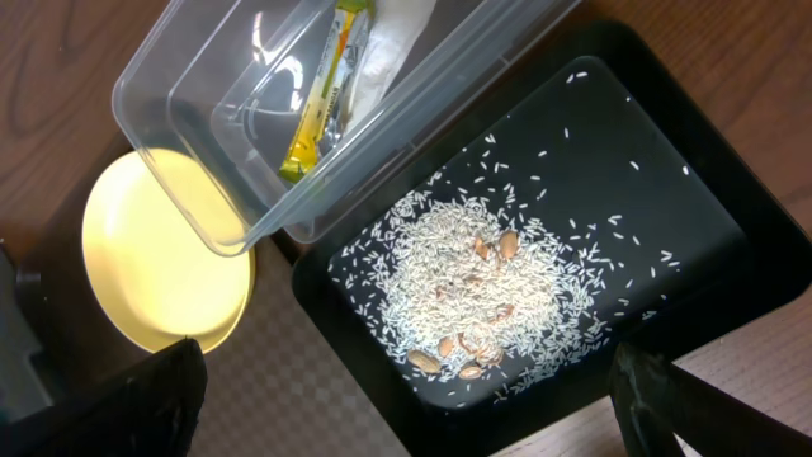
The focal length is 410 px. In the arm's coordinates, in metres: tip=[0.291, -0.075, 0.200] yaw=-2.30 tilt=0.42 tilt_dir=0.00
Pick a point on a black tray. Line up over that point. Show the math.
Black tray: at (740, 243)
Spot straight below the gripper: (486, 243)
Gap right in the picture ~ 0.151 m
Gap up in the picture ~ 0.008 m
Picture right, in the arm's axes = (cos(yaw), sin(yaw)) = (cos(-2.30), sin(-2.30)) = (-0.666, -0.746)
Picture up, in the arm's axes = (-sin(yaw), cos(yaw)) = (0.746, -0.666)
Move = gap right * picture right + gap up * picture up = 0.151 * (-0.666, -0.746) + 0.008 * (0.746, -0.666) = (-0.095, -0.118) m
Target = tip + move = (0.291, -0.075) + (-0.095, -0.118) = (0.196, -0.193) m
Length of the move = sqrt((-0.095)**2 + (-0.118)**2) = 0.151 m
Lined up to begin with (within 0.02 m)? 0.151 >= 0.02, so no
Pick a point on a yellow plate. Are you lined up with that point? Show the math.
Yellow plate: at (173, 290)
Spot straight below the gripper: (486, 243)
Gap right in the picture ~ -0.285 m
Gap up in the picture ~ -0.059 m
Picture right, in the arm's axes = (cos(yaw), sin(yaw)) = (cos(-2.30), sin(-2.30)) = (-0.666, -0.746)
Picture up, in the arm's axes = (-sin(yaw), cos(yaw)) = (0.746, -0.666)
Move = gap right * picture right + gap up * picture up = -0.285 * (-0.666, -0.746) + (-0.059) * (0.746, -0.666) = (0.146, 0.252) m
Target = tip + move = (0.291, -0.075) + (0.146, 0.252) = (0.437, 0.177) m
Length of the move = sqrt(0.146**2 + 0.252**2) = 0.291 m
Lined up (within 0.02 m)? 0.291 >= 0.02, so no
